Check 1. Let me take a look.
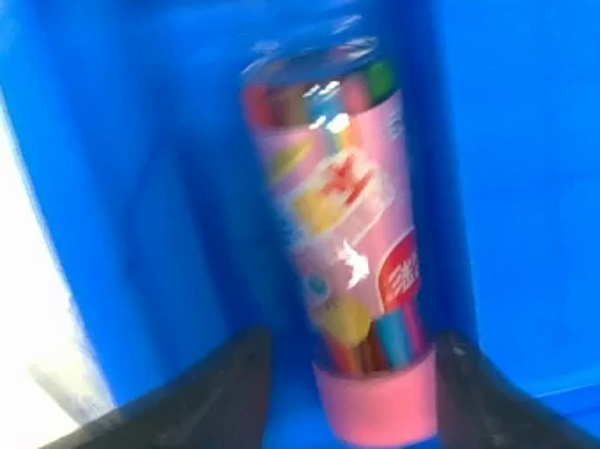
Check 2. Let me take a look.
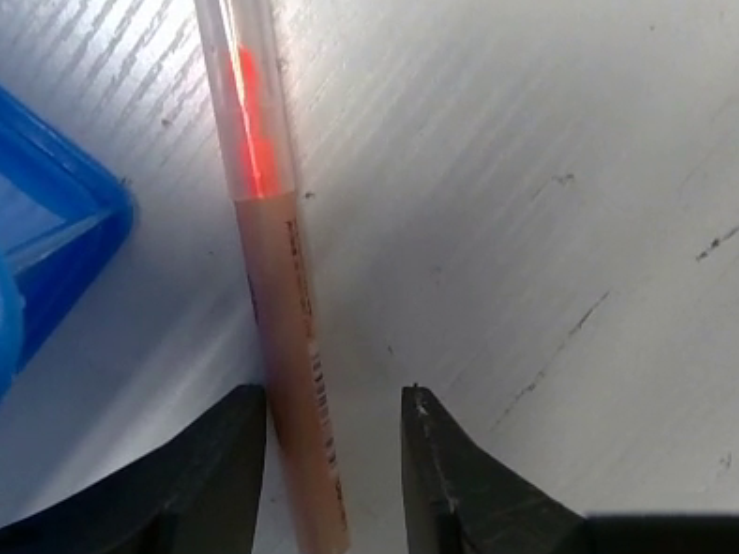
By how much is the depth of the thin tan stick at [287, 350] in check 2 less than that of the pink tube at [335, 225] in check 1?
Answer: 0.049 m
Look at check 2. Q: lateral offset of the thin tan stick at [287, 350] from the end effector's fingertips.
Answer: left 0.008 m
